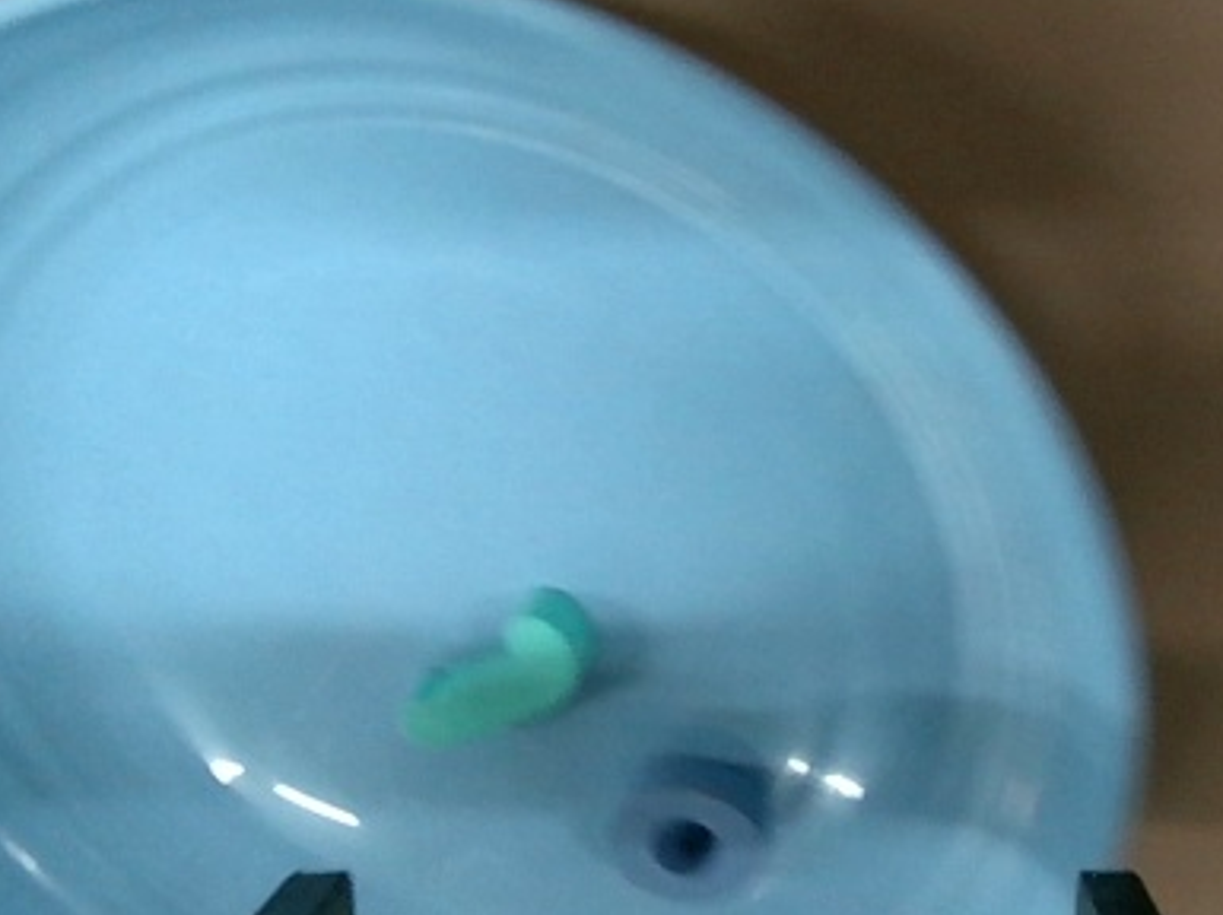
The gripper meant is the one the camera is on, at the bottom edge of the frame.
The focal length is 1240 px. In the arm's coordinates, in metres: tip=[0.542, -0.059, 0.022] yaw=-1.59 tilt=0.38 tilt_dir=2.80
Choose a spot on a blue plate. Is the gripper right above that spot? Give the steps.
Blue plate: at (154, 293)
Going straight down, the gripper lands at: (747, 781)
Offset right in the image ≈ -0.079 m
Offset up in the image ≈ 0.073 m
Image right, in the arm's axes = (cos(yaw), sin(yaw)) = (cos(-1.59), sin(-1.59)) = (-0.019, -1.000)
Image up, in the arm's axes = (-sin(yaw), cos(yaw)) = (1.000, -0.019)
Move = offset right × image right + offset up × image up = -0.079 × (-0.019, -1.000) + 0.073 × (1.000, -0.019) = (0.075, 0.078) m
Target = tip + move = (0.542, -0.059) + (0.075, 0.078) = (0.617, 0.019) m
Distance to move = √(0.075² + 0.078²) = 0.108 m
Lined up (within 0.02 m)? 0.108 ≥ 0.02, so no
